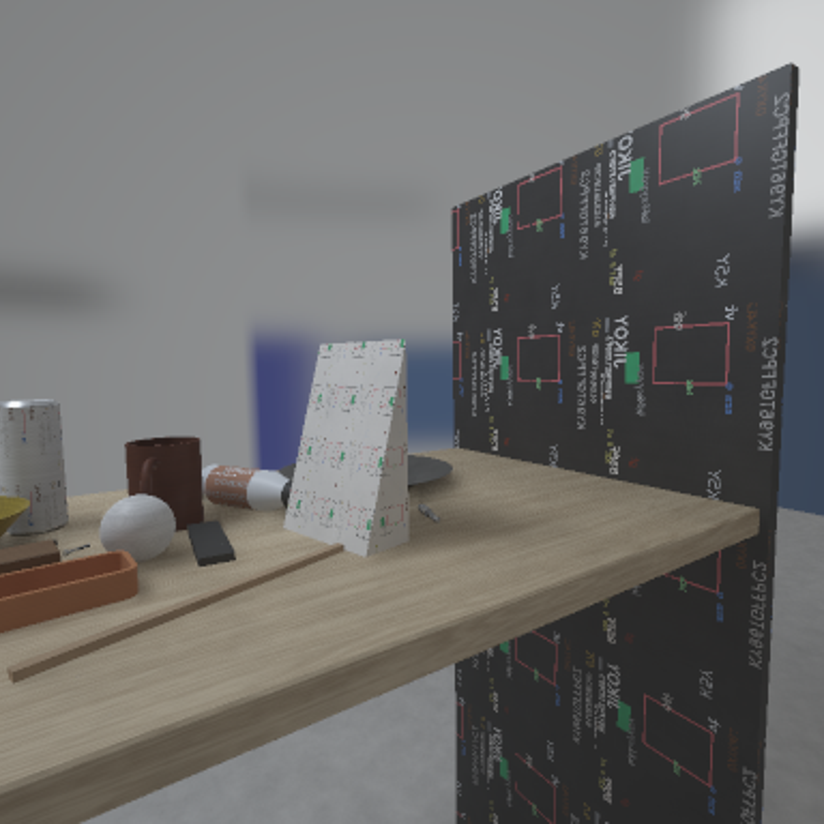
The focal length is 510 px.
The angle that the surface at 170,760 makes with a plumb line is 0°.
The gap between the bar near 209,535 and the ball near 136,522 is 1.8cm.
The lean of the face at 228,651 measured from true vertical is 90°.
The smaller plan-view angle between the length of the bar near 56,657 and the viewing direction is 39°.
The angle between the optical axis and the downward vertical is 85°.
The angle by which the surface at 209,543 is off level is 0°.
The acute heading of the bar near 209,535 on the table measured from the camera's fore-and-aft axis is 28°.
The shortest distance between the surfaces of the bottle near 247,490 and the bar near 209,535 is 4.7cm.
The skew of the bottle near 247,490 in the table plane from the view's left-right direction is 29°.
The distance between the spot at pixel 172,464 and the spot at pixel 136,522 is 10.5cm.
